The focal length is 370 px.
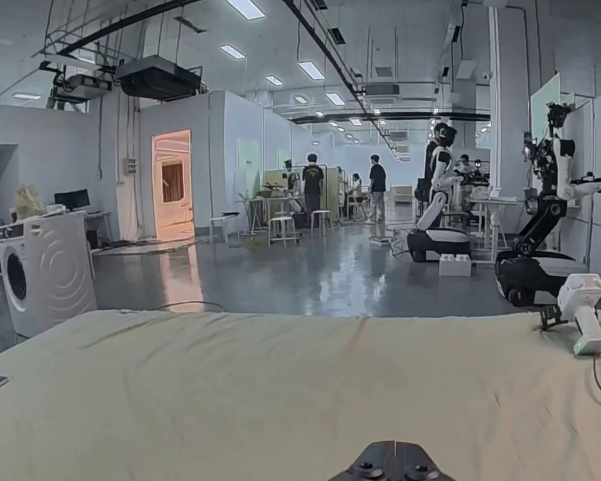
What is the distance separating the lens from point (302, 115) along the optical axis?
7.568 m

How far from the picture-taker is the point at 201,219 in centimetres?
742.4

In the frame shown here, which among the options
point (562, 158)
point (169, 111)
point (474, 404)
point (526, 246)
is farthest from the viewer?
point (169, 111)

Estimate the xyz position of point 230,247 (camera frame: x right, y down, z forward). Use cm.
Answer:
(-112.3, 9.7, 586.2)

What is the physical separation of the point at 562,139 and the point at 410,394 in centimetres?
252.7

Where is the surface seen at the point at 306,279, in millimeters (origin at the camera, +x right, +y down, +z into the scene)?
(58, 385, 3683)

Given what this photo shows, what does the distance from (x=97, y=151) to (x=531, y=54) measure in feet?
27.062

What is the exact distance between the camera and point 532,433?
41.0cm

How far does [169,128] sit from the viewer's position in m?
7.376

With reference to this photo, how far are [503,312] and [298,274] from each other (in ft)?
7.251

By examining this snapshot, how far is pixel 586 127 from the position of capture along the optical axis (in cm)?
268.0

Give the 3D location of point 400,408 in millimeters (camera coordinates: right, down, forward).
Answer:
(158, 281, 547)

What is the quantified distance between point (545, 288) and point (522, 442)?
2.204m

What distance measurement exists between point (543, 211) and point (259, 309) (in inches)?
90.07

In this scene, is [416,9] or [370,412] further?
[416,9]

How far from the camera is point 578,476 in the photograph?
0.299 metres

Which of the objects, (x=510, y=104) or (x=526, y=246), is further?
(x=510, y=104)

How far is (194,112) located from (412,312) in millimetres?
6479

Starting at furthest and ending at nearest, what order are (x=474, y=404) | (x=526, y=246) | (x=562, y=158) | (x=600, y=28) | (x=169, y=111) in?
(x=169, y=111) > (x=600, y=28) > (x=526, y=246) > (x=562, y=158) > (x=474, y=404)

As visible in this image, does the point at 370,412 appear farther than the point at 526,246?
No

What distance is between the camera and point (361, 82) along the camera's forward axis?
24.900 ft

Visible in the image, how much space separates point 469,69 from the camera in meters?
6.179

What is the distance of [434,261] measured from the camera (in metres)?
3.872
